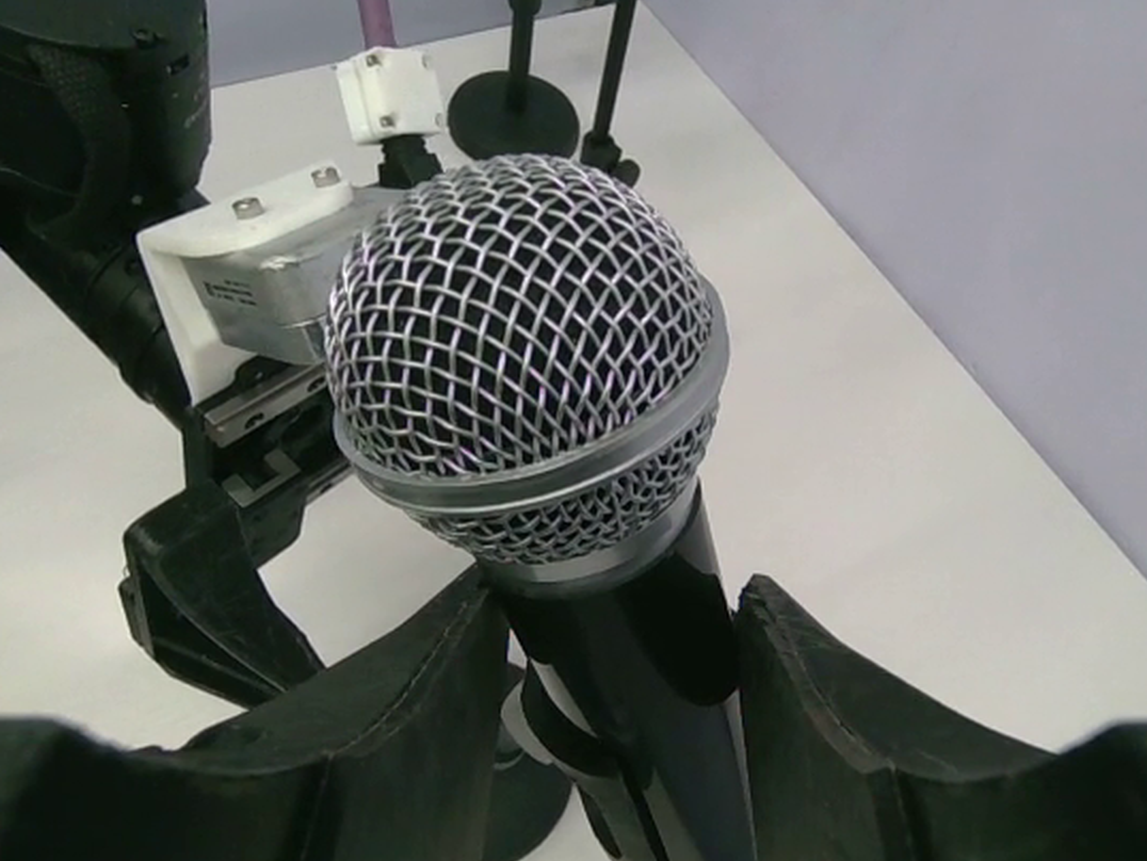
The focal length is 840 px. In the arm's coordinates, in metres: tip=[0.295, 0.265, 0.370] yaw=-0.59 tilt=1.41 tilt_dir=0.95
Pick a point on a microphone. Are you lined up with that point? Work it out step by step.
Microphone: at (527, 329)
Going straight down, the gripper lands at: (620, 587)
Gap right in the picture ≈ -0.023 m
Gap up in the picture ≈ 0.005 m
Picture right, in the arm's axes = (cos(yaw), sin(yaw)) = (cos(-0.59), sin(-0.59)) = (0.831, -0.556)
Picture up, in the arm's axes = (-sin(yaw), cos(yaw)) = (0.556, 0.831)
Move = gap right × picture right + gap up × picture up = -0.023 × (0.831, -0.556) + 0.005 × (0.556, 0.831) = (-0.016, 0.017) m
New position = tip + move = (0.295, 0.265) + (-0.016, 0.017) = (0.279, 0.282) m
Distance to move = √((-0.016)² + 0.017²) = 0.023 m
Lined up (within 0.02 m)? 0.023 ≥ 0.02, so no
